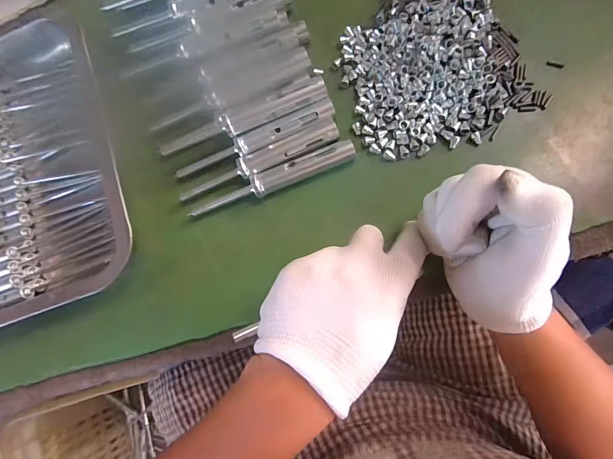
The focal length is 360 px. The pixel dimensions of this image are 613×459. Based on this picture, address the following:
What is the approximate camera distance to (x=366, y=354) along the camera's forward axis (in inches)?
7.91

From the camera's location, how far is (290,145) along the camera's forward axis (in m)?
0.298

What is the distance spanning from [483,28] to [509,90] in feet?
0.189

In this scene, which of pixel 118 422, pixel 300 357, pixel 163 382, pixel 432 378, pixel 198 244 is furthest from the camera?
pixel 118 422

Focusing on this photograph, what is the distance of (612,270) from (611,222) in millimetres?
276

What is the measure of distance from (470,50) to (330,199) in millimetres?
165

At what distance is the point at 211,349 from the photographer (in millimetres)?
305

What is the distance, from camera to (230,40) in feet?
0.990

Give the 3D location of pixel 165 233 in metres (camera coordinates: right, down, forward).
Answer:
(-0.121, 0.004, 0.317)

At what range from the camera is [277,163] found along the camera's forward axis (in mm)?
297

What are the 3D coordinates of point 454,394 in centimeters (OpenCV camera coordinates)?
(14.9, 16.6, 34.7)

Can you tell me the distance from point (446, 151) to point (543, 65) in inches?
4.10

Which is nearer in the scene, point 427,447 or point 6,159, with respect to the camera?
point 427,447

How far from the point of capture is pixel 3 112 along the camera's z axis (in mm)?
368

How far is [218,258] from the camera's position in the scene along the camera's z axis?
0.307 metres

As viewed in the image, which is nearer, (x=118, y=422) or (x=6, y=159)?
(x=6, y=159)

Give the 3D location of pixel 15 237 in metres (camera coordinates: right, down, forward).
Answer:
(-0.258, 0.008, 0.338)

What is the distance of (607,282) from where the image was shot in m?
0.453

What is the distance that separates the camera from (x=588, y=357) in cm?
22.3

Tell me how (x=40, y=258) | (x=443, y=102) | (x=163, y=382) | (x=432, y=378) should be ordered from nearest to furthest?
(x=443, y=102) < (x=40, y=258) < (x=432, y=378) < (x=163, y=382)

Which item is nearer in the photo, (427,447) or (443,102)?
(427,447)

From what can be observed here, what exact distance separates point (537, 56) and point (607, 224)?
0.470 feet

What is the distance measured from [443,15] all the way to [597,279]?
0.412 m
